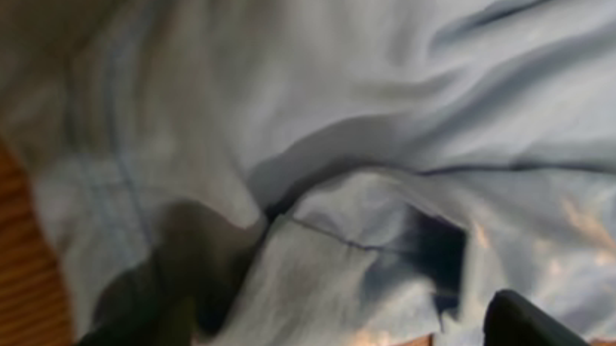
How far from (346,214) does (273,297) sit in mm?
30

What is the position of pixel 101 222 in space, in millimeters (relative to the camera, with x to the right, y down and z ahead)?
(-55, 13, 134)

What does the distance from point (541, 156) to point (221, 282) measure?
0.105m

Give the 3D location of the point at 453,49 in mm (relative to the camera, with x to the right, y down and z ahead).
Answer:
(40, -34, 127)

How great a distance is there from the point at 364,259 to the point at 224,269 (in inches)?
1.62

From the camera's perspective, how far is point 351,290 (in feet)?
0.478

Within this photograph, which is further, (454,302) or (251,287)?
(454,302)

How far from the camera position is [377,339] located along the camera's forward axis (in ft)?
0.514

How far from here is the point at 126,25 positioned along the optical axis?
110mm

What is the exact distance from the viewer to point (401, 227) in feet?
0.480

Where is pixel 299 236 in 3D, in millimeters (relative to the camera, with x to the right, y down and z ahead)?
(-2, 17, 133)

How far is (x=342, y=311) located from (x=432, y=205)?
4.3 centimetres

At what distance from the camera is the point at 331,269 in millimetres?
140

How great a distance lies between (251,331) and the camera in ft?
0.435

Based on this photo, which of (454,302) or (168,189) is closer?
(168,189)

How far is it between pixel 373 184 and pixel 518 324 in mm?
62

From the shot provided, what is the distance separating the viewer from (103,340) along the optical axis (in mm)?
71

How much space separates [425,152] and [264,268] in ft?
0.186

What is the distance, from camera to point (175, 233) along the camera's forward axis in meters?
0.138

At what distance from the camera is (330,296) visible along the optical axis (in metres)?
0.141
